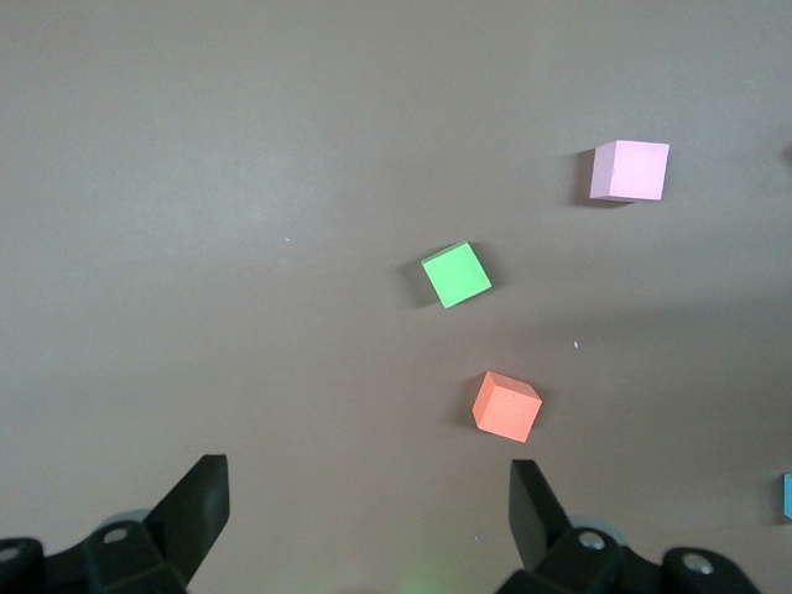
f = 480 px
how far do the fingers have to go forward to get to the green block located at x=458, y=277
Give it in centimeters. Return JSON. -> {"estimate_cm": 40.4}
